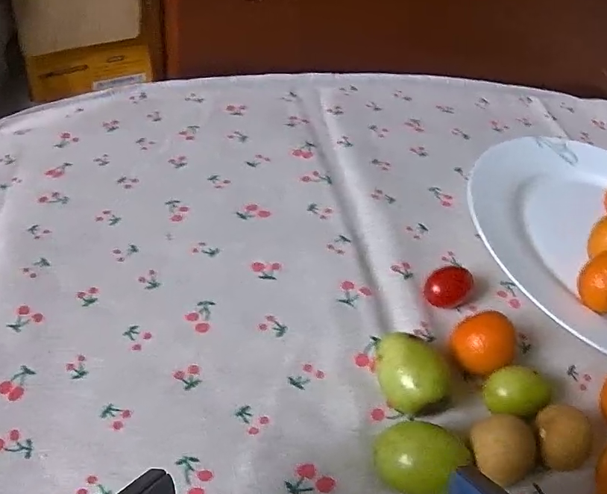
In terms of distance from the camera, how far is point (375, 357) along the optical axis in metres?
0.234

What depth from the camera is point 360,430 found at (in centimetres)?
20.7

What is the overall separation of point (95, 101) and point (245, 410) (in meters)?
0.271

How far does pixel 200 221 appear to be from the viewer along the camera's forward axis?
11.52 inches

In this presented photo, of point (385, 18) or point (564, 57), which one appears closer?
point (385, 18)

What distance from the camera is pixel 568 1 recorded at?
394mm

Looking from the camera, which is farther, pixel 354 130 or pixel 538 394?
pixel 354 130

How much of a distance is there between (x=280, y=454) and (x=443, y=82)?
0.340 m

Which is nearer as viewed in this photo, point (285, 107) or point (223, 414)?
point (223, 414)

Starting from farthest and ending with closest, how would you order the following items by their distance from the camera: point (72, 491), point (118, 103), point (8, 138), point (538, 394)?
1. point (118, 103)
2. point (8, 138)
3. point (538, 394)
4. point (72, 491)

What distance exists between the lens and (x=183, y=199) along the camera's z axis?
0.305 m

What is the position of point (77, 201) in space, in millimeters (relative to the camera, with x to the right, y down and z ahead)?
(-128, -29, 299)

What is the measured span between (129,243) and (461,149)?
22.4cm

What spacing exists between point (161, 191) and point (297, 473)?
0.599 ft

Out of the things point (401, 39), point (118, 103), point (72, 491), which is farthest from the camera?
point (401, 39)

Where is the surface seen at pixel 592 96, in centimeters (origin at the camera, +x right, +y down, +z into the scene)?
(26.8, -15.2, 46.4)

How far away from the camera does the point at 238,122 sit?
14.43 inches

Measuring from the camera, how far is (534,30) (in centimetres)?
41.3

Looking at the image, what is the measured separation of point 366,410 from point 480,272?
4.23 inches

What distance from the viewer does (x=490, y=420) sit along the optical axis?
0.191m

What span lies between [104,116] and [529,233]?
285mm

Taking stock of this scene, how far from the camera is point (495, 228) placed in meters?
0.288

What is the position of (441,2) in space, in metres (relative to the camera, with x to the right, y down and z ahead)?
(0.103, -0.192, 0.392)
